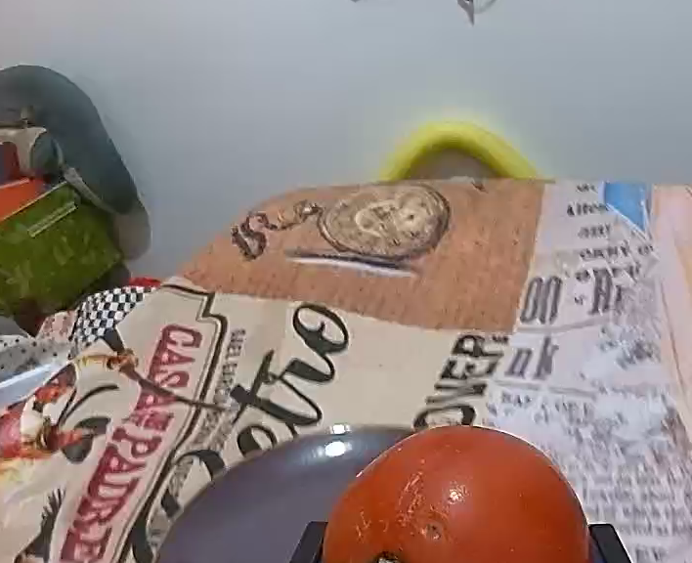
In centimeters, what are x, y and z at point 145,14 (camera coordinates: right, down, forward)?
(-53.7, -70.2, 140.4)

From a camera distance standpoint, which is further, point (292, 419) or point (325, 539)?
point (292, 419)

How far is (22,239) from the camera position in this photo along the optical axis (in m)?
1.402

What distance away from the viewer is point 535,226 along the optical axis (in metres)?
0.556

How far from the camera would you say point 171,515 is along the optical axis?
0.334 metres

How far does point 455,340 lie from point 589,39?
94.9cm

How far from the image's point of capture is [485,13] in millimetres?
1167

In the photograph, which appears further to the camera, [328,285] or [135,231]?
[135,231]

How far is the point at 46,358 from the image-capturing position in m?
0.760

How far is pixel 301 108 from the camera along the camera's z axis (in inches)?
55.22

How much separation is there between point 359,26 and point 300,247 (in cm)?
87.5

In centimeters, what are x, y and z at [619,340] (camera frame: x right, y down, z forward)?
(19.4, 3.8, 40.0)

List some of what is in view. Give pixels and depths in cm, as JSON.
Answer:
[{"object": "dark purple plate", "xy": [239, 539], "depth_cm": 30.4}]

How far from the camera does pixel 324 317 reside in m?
0.514

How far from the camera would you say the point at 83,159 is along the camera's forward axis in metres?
1.507

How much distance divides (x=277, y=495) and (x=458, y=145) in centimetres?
107.7

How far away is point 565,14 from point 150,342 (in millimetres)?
1049

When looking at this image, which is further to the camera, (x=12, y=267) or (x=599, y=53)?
(x=12, y=267)
